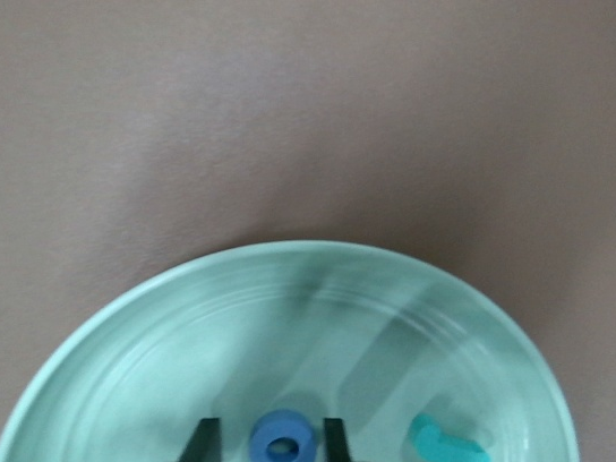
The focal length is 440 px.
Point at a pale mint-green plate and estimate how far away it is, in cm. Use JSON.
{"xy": [360, 334], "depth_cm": 15.7}
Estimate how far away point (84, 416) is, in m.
0.15
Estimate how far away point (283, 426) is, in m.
0.15
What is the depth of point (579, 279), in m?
0.17
